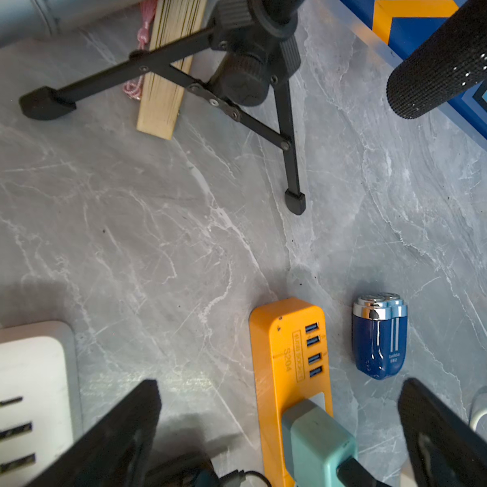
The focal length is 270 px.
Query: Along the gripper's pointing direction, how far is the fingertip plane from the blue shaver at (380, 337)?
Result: 11.6 cm
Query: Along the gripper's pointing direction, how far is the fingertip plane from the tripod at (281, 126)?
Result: 11.0 cm
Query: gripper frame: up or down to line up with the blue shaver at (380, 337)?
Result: down
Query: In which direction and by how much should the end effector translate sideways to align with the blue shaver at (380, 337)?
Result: right: 8.7 cm
